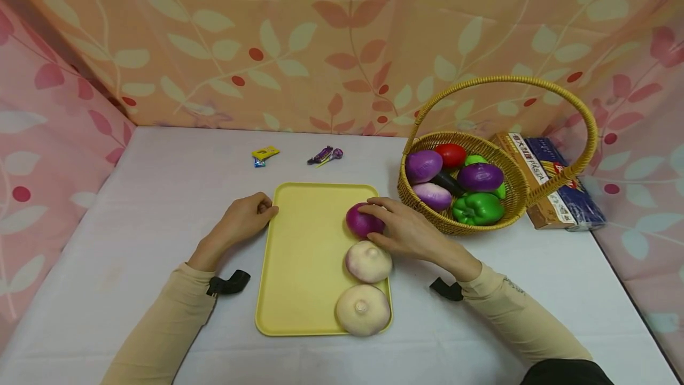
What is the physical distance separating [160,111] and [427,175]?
582mm

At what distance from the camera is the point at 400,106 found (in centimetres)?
55.4

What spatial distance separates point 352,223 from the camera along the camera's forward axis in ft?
1.48

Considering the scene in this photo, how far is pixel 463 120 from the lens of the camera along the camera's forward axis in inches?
23.31

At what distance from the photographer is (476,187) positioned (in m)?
0.49

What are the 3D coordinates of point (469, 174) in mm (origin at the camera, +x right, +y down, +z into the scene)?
(250, -40, 495)

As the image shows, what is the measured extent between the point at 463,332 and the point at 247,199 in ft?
1.44

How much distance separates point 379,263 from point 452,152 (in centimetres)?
32.2

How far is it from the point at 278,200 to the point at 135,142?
0.36 meters

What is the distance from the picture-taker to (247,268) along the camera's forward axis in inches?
16.74

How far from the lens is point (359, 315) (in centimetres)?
35.6

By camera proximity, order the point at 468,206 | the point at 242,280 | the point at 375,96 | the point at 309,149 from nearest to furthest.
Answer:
1. the point at 242,280
2. the point at 468,206
3. the point at 375,96
4. the point at 309,149

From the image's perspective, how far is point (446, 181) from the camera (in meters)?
0.52

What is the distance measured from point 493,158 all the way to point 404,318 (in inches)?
16.43

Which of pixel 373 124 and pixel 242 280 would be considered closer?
pixel 242 280

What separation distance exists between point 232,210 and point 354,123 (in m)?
0.35

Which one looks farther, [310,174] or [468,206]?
[310,174]

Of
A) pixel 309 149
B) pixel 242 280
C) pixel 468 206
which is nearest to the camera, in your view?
pixel 242 280

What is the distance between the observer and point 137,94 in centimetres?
49.7

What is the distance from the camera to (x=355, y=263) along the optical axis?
15.85 inches

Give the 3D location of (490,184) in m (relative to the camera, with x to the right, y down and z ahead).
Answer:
(0.283, -0.017, 0.480)

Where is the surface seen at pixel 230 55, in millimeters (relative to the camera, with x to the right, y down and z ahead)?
(-196, -264, 437)

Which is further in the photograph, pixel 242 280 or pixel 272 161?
pixel 272 161
